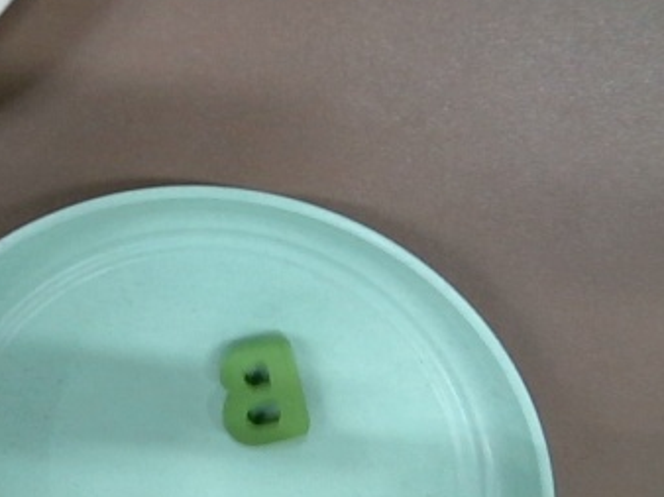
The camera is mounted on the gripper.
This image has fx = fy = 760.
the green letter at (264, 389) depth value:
8.6 inches
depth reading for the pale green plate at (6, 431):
8.6 inches
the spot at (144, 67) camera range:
8.3 inches
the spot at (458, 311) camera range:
8.1 inches
